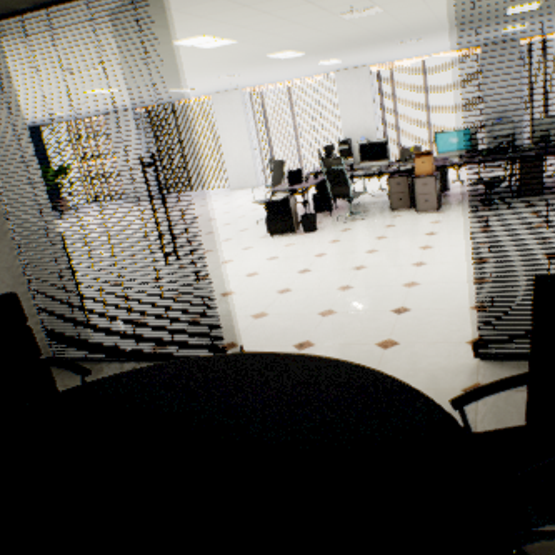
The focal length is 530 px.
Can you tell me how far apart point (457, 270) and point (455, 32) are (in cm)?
623

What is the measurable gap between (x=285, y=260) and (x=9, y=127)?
12.4ft

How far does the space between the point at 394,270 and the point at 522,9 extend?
5102 millimetres

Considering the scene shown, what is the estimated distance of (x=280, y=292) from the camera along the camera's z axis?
6304mm

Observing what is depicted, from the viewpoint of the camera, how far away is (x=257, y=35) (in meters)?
7.02

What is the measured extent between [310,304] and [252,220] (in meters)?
5.90

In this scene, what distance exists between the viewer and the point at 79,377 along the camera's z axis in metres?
4.99

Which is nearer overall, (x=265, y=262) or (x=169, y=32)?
(x=169, y=32)

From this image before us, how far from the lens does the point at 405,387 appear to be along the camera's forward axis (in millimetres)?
2246

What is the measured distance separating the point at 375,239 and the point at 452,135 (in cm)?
312

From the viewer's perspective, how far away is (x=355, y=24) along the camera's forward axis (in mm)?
7207

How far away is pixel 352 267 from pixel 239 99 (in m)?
11.3

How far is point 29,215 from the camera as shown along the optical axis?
5279 mm

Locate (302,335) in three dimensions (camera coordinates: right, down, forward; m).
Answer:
(0.26, 0.54, 4.94)

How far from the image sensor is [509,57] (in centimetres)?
1340

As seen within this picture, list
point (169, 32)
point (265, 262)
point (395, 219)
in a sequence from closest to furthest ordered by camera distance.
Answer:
point (169, 32)
point (265, 262)
point (395, 219)

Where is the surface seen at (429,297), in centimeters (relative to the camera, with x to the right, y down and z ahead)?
(156, 20, 527)

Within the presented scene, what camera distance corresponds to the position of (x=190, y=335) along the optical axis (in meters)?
4.79

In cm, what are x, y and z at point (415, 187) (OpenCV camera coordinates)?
(244, -156, 903)

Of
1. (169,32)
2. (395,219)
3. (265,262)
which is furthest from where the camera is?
(395,219)

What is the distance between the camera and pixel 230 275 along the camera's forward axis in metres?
7.42

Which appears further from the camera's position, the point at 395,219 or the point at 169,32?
the point at 395,219
